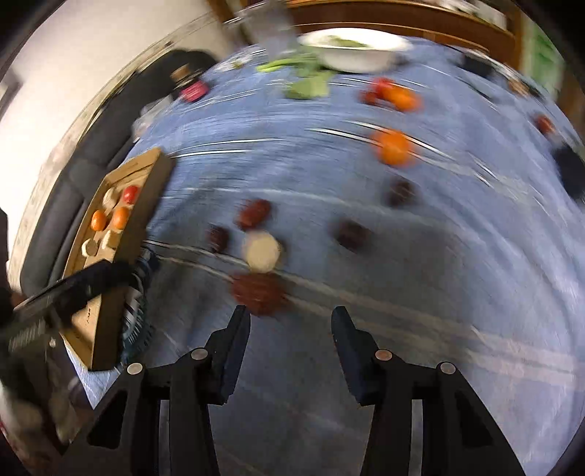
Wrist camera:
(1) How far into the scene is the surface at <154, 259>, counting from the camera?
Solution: 0.220 m
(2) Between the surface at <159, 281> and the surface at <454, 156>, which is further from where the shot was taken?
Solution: The surface at <159, 281>
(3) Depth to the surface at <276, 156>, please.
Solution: 0.200 m
